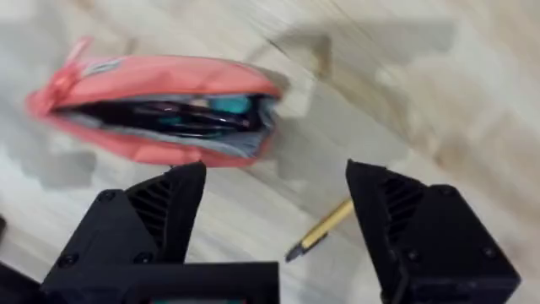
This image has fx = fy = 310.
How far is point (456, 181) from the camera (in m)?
0.35
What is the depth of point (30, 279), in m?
0.44
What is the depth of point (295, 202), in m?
0.37
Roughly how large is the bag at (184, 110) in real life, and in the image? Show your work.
True size: about 19.9 cm
Endpoints: (42, 88), (273, 125)
Size in the image = sqrt((273 - 42)^2 + (125 - 88)^2) = 234 px
